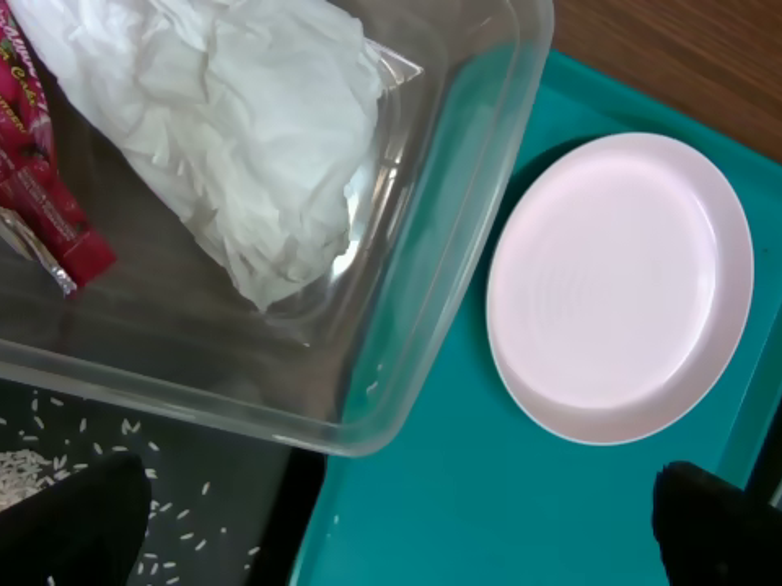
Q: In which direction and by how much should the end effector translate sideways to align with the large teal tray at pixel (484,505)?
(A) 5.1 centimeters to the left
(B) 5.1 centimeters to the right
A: B
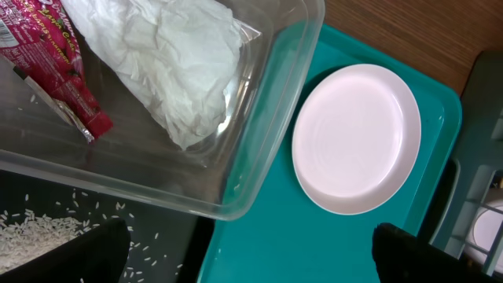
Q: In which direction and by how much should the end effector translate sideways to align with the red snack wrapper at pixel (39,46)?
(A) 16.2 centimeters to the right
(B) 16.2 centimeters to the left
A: B
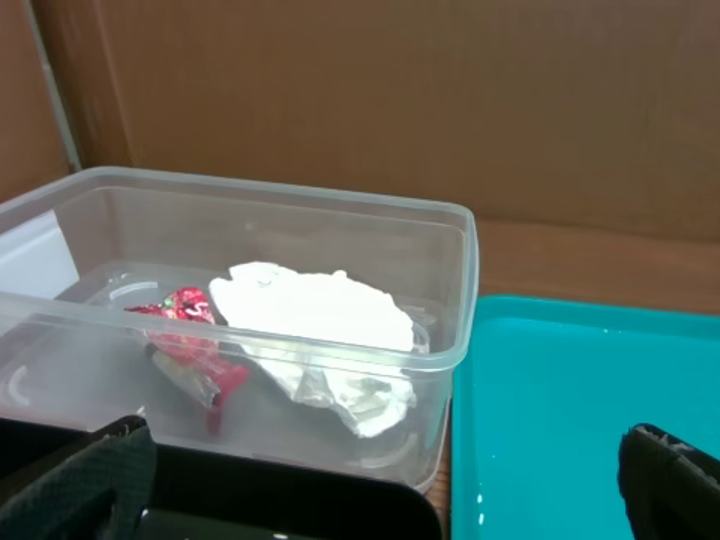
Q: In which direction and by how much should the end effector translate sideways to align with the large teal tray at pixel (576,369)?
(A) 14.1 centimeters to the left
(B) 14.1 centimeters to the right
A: B
